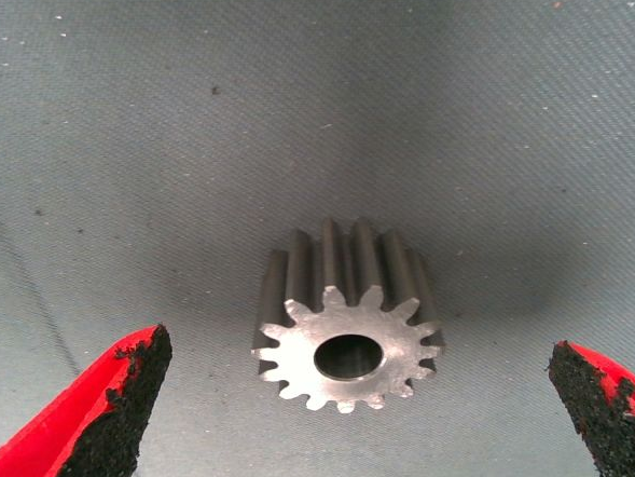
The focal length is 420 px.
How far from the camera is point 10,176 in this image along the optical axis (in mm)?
90

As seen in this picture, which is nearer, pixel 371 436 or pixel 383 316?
pixel 383 316

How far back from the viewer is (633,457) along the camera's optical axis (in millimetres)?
69

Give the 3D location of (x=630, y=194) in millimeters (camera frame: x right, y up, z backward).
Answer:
(71, 10, -93)

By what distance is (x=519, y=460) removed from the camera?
160 millimetres

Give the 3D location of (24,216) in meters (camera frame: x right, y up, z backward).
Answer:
(-0.067, 0.005, -0.096)

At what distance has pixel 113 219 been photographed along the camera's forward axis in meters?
0.096

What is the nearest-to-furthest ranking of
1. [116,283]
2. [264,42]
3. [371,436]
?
[264,42] < [116,283] < [371,436]

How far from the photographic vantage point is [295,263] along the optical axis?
0.292 ft

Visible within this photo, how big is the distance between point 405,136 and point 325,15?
2.7 cm

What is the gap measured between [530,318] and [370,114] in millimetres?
76

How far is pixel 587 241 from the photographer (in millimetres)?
100

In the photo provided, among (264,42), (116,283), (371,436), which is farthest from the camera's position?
(371,436)

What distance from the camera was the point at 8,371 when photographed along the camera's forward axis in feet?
0.418

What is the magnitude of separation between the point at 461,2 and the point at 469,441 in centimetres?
14.4

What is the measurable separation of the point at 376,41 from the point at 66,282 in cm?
9.4

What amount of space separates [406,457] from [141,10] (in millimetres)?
163

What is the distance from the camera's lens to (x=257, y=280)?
10.7 cm

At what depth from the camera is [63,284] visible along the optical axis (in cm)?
10.7

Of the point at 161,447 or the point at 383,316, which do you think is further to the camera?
the point at 161,447

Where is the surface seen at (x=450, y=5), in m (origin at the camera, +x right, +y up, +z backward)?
(0.023, 0.040, -0.072)

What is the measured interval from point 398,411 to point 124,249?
0.333ft

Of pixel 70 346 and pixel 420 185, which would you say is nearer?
pixel 420 185
